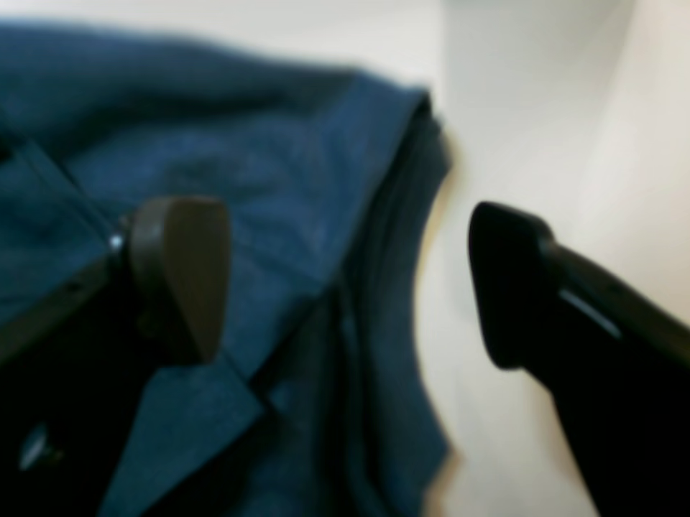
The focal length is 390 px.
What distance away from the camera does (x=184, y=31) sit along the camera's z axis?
184 mm

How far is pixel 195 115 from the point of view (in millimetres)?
163

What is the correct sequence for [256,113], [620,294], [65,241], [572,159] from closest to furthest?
[620,294]
[65,241]
[256,113]
[572,159]

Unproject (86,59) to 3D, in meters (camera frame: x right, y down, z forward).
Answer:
(-0.100, -0.077, 0.153)

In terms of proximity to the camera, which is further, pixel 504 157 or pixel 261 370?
pixel 504 157

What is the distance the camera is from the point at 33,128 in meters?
0.13

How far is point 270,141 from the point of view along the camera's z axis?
165 mm

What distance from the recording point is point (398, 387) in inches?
6.28

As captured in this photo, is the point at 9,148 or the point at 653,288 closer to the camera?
the point at 9,148

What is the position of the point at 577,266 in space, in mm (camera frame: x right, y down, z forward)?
(43, 2, 72)

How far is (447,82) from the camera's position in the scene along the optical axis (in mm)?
207

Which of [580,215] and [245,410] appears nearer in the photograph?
[245,410]

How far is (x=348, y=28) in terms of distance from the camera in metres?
0.20

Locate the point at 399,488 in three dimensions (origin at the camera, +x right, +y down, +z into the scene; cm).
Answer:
(2.1, 9.0, 15.2)

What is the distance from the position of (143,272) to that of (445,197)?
15.1 cm

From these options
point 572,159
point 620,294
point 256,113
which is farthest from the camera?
point 572,159

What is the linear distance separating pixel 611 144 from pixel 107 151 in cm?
24.8

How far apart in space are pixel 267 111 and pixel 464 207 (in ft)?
0.33

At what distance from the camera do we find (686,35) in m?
0.25

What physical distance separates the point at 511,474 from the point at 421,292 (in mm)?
86

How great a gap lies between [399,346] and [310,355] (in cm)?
4.0

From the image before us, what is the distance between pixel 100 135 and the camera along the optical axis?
0.14m
